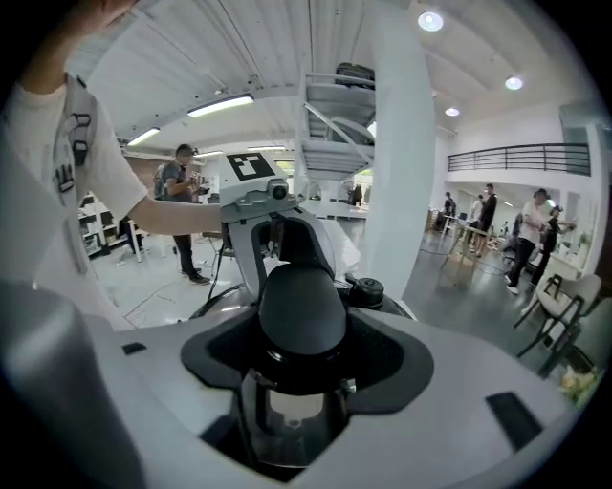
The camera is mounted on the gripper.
Could you estimate how far point (185, 275) is from the camera?
177 centimetres
Kindly provide the distance between point (185, 275) and point (271, 308).
247 centimetres
Compared with point (261, 263), is point (313, 120) farther from the camera?
yes
